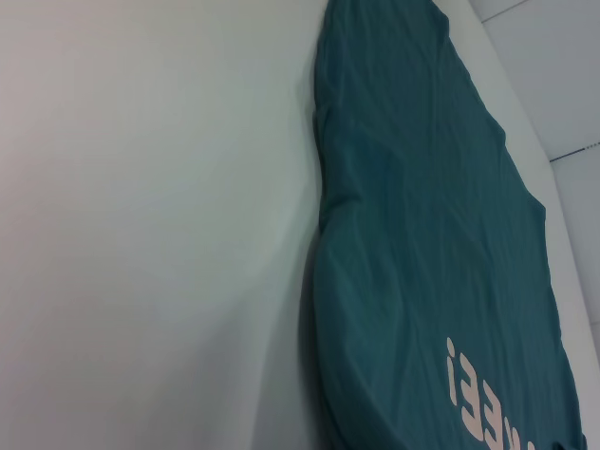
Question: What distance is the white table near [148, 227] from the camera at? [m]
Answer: 0.191 meters.

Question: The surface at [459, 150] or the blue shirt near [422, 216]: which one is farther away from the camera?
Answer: The surface at [459, 150].

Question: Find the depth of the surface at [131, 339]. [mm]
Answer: 171 millimeters.

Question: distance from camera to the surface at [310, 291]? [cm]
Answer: 26.6 centimeters.

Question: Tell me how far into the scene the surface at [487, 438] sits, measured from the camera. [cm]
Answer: 39.5 centimeters.

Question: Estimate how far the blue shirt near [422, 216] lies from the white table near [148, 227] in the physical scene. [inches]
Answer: 10.7 inches.

